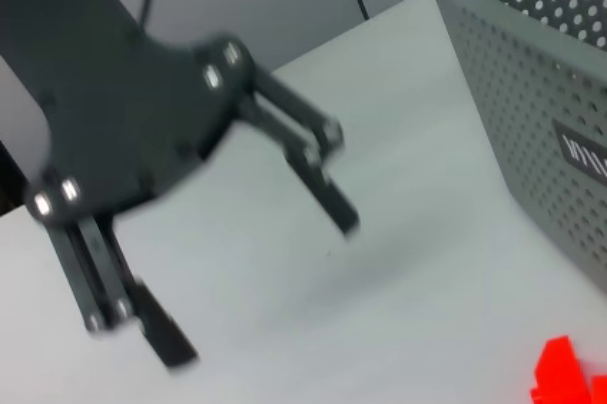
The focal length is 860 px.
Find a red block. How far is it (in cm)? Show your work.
Pixel: (560, 391)
Edge pixels: (532, 388), (581, 372)
Apparent size = sqrt((581 - 532)^2 + (388 - 372)^2) = 52 px
Actual size: about 2.2 cm
Distance from the camera = focal length * actual size / apparent size = 860 * 2.2 / 52 = 36.4 cm
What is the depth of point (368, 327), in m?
0.464
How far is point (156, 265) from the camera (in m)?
0.601
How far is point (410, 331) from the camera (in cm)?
45.0
